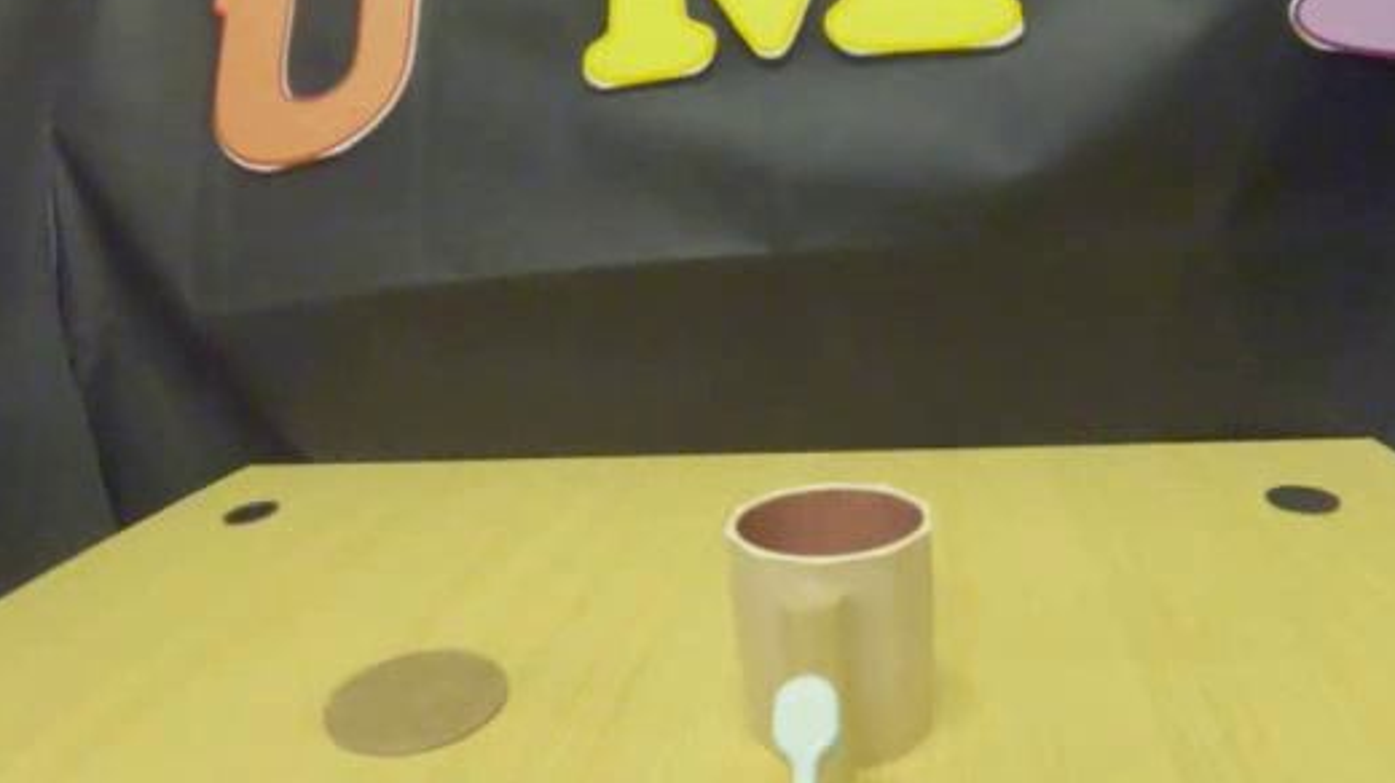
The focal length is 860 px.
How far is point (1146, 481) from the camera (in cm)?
60.1
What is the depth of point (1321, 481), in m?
0.569
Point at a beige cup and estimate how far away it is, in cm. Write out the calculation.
Pixel: (838, 610)
Edges: (739, 629), (932, 621)
Apparent span = √((932 − 739)² + (629 − 621)²) = 193 px
True span ≈ 7.1 cm
Depth = focal length × true span / apparent span = 860 × 7.1 / 193 = 31.6 cm
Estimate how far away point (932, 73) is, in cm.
58.1
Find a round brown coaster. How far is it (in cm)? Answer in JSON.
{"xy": [419, 698], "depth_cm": 37.5}
